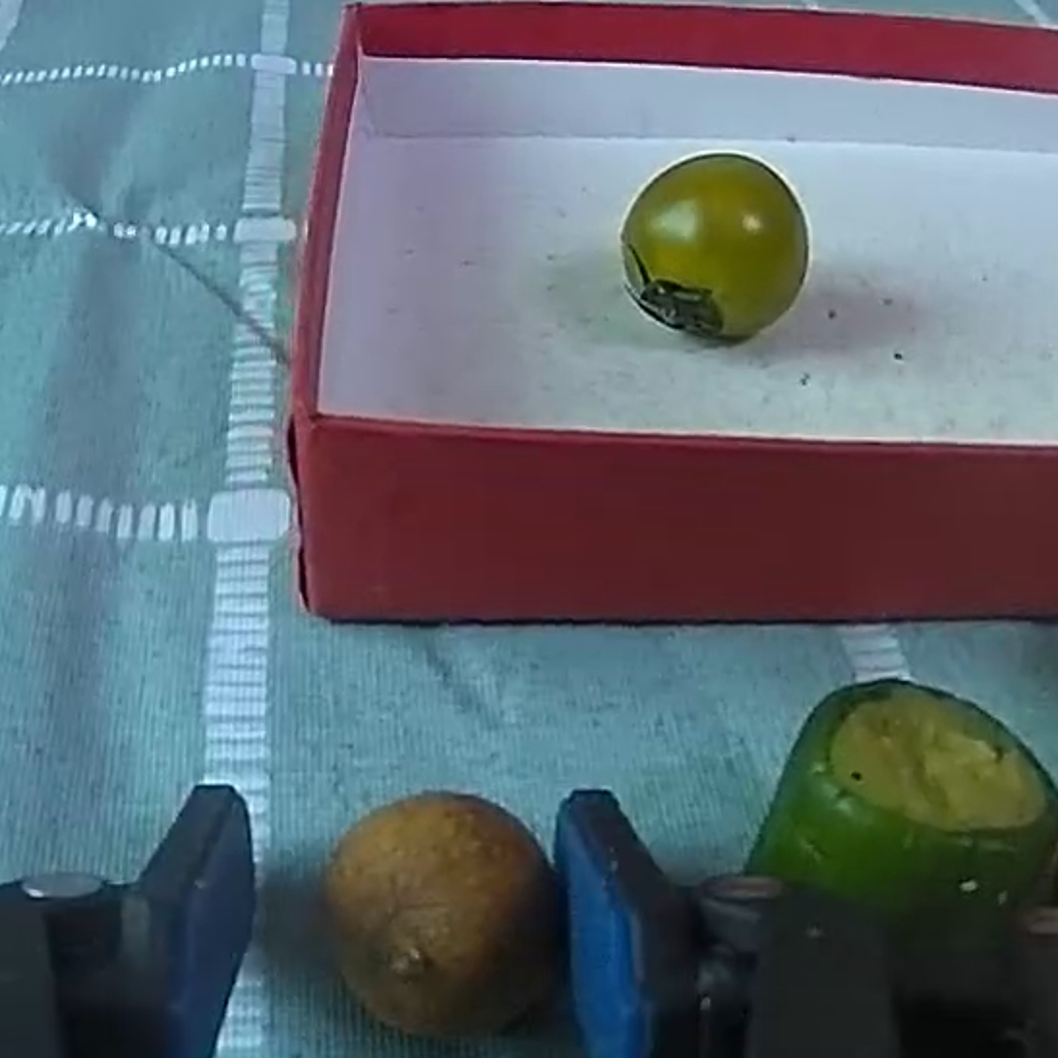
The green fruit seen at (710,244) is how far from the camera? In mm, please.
254 millimeters

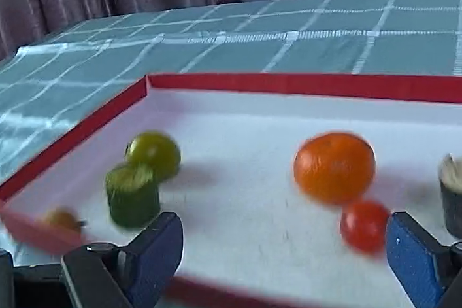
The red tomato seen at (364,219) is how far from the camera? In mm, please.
228 millimeters

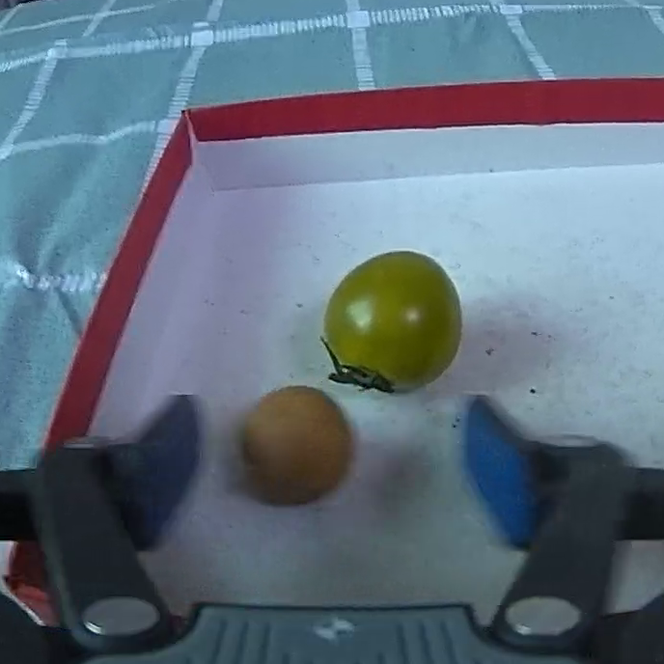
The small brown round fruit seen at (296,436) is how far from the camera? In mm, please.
148 millimeters

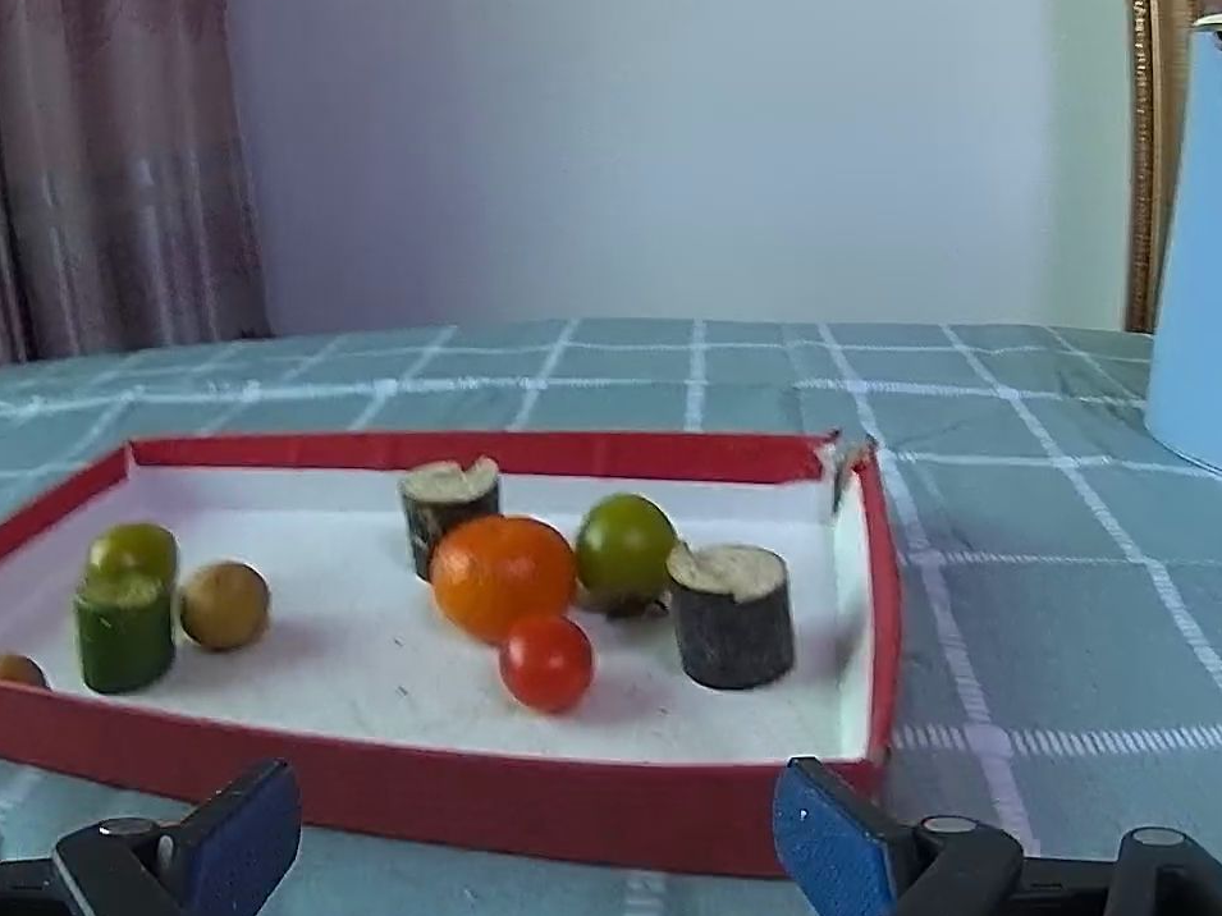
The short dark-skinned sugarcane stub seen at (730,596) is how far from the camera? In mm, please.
258 millimeters

